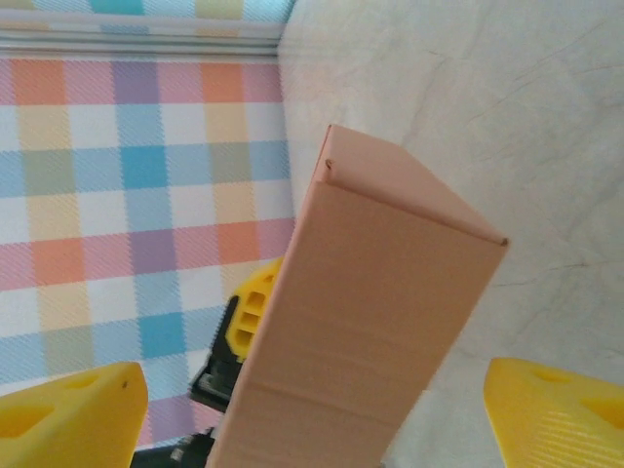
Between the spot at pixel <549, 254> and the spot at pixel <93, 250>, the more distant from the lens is the spot at pixel <93, 250>.
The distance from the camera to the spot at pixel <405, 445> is 430 mm.
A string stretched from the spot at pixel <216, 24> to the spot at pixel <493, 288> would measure 730 mm.
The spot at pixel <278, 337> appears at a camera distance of 107 mm.
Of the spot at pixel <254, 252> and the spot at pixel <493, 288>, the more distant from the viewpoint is the spot at pixel <254, 252>.
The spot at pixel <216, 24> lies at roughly 752 mm from the camera.
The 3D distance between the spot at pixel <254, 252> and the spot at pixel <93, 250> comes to 320 mm.
